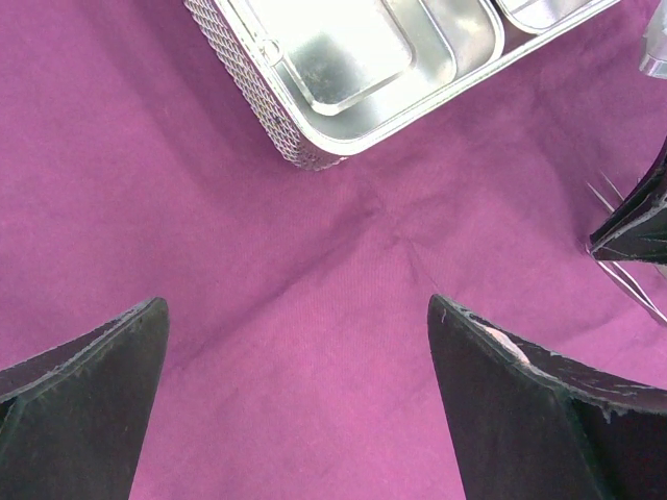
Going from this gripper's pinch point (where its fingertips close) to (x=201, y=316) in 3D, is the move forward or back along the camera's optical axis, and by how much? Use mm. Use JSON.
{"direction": "forward", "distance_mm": 122}

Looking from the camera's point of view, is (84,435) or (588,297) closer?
(84,435)

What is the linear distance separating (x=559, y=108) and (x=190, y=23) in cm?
28.9

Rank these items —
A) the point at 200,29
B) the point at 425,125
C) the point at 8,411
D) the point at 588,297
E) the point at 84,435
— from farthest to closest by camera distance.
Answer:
the point at 588,297
the point at 425,125
the point at 200,29
the point at 84,435
the point at 8,411

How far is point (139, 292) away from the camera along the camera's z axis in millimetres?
262

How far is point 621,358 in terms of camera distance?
0.360 metres

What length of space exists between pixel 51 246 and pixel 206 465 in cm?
15.8

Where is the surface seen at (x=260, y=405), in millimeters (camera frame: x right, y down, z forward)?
(-46, 96, 275)

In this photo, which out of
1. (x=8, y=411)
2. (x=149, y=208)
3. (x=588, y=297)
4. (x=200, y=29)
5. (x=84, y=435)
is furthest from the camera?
(x=588, y=297)

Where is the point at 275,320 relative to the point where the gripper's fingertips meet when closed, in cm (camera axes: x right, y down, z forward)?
(-2.5, 2.6, 13.6)

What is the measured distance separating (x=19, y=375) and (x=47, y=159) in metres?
0.220

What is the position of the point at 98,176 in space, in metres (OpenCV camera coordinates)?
(-0.142, -0.044, 0.263)

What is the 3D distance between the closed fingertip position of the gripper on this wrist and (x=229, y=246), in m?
0.145

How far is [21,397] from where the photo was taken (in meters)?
0.069

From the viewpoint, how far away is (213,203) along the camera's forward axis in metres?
0.281

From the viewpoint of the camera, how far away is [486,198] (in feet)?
1.121

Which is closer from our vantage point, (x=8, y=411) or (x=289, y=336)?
(x=8, y=411)

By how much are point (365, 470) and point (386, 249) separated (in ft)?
0.475

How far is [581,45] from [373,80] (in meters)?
0.197

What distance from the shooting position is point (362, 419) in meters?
0.294

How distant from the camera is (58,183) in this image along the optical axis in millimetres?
255

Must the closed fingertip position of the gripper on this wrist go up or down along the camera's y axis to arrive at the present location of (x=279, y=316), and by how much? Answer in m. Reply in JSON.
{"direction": "down", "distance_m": 0.023}

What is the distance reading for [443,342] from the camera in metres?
0.134

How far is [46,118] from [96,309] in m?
0.119

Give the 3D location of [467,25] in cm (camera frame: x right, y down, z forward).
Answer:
(9.2, -15.5, 31.7)

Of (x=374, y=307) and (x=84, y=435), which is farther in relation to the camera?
(x=374, y=307)

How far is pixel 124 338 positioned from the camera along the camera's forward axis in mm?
107
